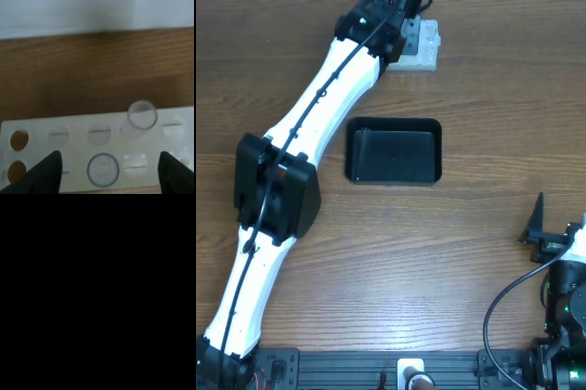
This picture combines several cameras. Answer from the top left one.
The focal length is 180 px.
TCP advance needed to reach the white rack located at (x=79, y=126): 4 cm.
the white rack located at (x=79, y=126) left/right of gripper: Left.
